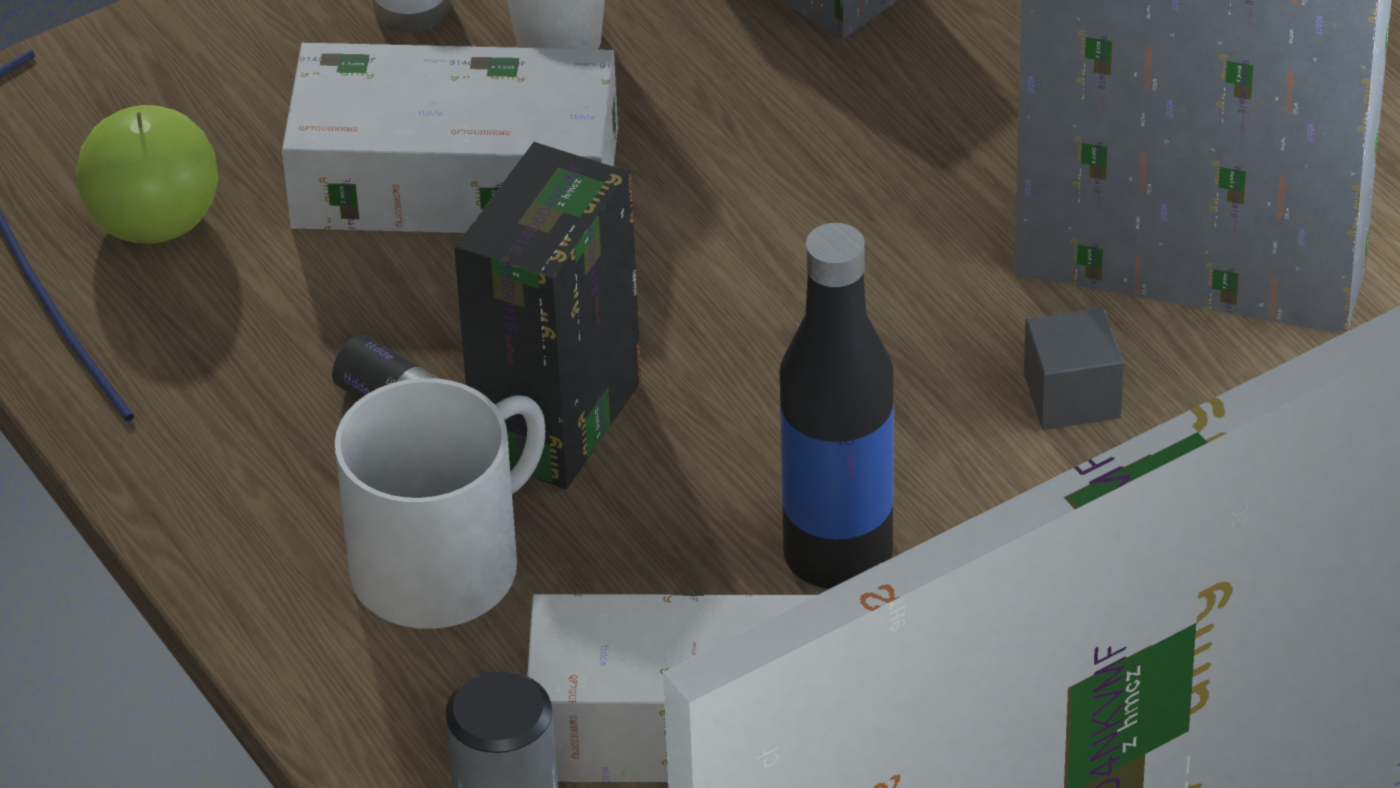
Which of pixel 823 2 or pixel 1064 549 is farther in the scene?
pixel 823 2

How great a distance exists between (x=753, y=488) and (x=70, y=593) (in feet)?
3.44

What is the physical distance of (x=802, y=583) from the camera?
269.9 centimetres

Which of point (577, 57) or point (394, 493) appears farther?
point (577, 57)

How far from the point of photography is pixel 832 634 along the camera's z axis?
2035 mm

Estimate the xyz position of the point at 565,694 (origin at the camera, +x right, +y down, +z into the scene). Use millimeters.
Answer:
(-69, 155, 2563)

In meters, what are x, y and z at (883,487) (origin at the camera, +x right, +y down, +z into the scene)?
(0.098, 0.050, 2.656)

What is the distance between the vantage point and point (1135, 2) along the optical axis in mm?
2693

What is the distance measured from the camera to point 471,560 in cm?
265.5

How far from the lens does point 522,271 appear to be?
264.4cm

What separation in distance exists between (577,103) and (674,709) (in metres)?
0.91

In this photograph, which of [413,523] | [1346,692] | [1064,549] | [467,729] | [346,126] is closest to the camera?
[1064,549]

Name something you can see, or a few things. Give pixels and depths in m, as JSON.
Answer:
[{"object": "box", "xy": [553, 303], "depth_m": 2.650}]

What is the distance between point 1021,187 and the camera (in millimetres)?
2814

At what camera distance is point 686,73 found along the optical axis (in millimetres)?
2994

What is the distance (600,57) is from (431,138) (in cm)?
11.8

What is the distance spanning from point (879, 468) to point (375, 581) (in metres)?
0.28

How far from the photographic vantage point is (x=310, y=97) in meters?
2.89
